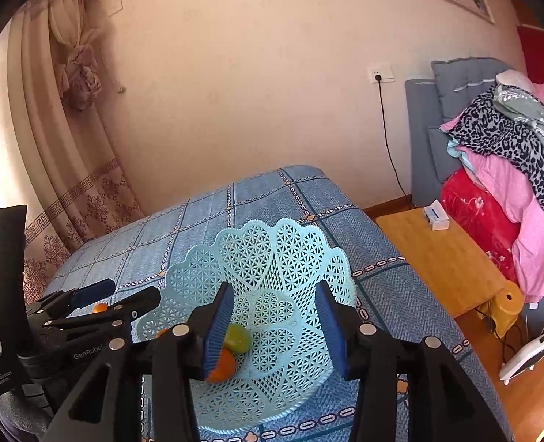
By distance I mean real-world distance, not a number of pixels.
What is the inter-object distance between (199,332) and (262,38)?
1.230 metres

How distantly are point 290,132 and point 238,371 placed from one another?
1130 millimetres

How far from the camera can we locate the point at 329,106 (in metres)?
1.069

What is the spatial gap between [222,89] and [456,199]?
1.347m

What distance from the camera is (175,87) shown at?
0.912m

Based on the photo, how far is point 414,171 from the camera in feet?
4.135

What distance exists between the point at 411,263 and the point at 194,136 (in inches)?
45.39

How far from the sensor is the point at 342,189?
1.323m

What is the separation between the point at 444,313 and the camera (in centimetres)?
15.6

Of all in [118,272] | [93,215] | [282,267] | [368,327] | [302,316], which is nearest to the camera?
[368,327]

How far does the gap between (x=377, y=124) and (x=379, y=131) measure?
0.045 m

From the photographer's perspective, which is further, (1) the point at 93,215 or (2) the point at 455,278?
(1) the point at 93,215

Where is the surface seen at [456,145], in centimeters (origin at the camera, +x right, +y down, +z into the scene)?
(99.0, -41.8, 85.5)

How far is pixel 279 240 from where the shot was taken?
9.85 inches

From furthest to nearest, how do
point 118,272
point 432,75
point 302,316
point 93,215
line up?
point 432,75, point 93,215, point 118,272, point 302,316

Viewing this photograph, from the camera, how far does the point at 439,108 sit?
0.958 m

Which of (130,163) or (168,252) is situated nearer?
(168,252)

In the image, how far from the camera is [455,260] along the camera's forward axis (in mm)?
647

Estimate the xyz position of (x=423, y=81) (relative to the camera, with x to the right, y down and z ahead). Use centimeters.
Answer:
(90.1, -85.0, 92.8)

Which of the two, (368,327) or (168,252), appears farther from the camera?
(168,252)

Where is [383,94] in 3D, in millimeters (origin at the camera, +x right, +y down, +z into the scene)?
(646, -747, 1044)

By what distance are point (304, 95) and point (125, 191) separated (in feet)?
3.582

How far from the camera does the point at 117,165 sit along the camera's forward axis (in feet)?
3.250
